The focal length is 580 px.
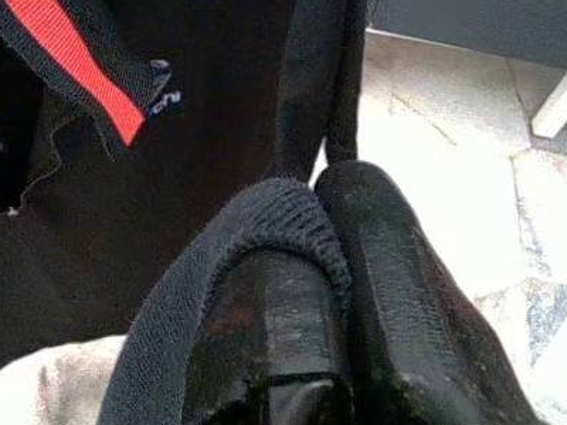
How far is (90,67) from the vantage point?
16.0 cm

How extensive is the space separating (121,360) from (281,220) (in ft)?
0.193

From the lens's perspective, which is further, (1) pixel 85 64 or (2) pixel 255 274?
(1) pixel 85 64

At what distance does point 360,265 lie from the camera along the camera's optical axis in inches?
2.67

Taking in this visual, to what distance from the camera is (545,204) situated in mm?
1047

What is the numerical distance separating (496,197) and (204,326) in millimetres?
1047

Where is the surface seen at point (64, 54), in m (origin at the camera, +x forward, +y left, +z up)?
(0.154, 0.060, 0.043)

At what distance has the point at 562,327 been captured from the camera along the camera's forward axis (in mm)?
909

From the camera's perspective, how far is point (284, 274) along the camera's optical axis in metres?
0.064

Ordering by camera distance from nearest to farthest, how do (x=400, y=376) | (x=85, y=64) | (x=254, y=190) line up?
(x=400, y=376), (x=254, y=190), (x=85, y=64)

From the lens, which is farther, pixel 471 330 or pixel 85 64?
pixel 85 64

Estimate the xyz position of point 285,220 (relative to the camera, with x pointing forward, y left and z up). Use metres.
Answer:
(0.070, 0.000, -0.001)

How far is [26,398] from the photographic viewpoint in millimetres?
712

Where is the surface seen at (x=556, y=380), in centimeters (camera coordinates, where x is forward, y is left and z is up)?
(85.9, -38.8, -24.0)

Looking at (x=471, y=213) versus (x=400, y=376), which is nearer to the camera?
(x=400, y=376)

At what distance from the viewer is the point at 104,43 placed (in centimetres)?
15.9

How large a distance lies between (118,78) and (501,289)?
0.871 metres

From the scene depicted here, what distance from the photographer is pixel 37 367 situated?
738 mm

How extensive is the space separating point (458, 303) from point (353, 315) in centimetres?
1.3

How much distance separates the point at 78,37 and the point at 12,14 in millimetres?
18

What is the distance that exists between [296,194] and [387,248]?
0.014 meters

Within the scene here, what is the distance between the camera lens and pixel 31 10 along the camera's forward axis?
142 mm

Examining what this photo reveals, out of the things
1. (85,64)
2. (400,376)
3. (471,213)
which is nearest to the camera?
(400,376)
